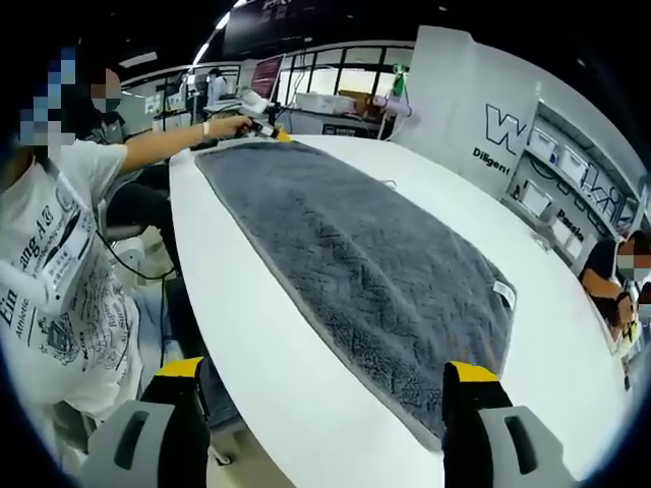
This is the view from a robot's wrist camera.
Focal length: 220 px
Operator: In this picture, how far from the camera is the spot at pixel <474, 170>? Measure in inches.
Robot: Roughly 77 inches from the viewpoint.
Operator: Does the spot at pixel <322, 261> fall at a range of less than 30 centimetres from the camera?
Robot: Yes
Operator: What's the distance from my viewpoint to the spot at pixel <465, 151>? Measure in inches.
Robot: I'd say 76 inches.
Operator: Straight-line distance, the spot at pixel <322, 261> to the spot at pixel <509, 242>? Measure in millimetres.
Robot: approx 536 millimetres
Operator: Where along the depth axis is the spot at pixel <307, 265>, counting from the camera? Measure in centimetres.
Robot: Close to 23 centimetres.
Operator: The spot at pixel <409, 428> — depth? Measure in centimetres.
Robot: Its depth is about 12 centimetres.
